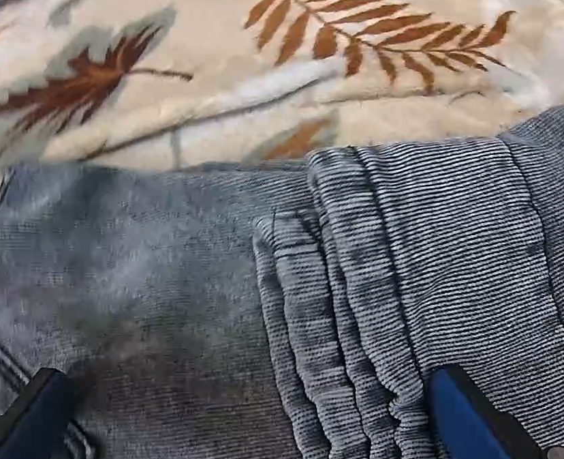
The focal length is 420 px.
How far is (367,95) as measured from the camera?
0.177 metres

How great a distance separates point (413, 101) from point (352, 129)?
34 mm

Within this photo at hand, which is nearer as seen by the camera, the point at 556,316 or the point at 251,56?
the point at 556,316

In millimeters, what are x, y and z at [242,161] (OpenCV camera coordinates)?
(-15, -27, 165)

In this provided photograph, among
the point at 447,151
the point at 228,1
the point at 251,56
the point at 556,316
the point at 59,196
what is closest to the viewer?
the point at 556,316

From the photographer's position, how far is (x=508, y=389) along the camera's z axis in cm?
9.0

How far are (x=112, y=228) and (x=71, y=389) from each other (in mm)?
59

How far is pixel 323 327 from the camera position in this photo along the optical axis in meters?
0.104

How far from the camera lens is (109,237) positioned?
13.6 cm

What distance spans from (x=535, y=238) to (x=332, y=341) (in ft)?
0.211

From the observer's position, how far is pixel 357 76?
18.0cm

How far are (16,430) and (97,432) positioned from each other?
33 mm

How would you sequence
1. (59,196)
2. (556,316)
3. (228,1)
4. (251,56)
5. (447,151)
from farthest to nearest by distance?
(228,1) > (251,56) > (59,196) > (447,151) > (556,316)

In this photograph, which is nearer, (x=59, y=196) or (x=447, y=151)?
(x=447, y=151)

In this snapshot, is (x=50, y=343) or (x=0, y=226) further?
(x=0, y=226)

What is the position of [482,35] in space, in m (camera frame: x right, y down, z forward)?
(0.120, -0.114, 0.208)

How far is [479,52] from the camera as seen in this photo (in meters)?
0.196

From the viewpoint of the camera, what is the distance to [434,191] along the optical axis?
11.1 cm

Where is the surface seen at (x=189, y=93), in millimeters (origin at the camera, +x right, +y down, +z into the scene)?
(-43, -66, 190)

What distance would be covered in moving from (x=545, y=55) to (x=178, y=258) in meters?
0.210

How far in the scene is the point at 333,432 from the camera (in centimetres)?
9.3

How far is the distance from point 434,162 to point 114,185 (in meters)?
0.109

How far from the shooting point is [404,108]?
0.173 m
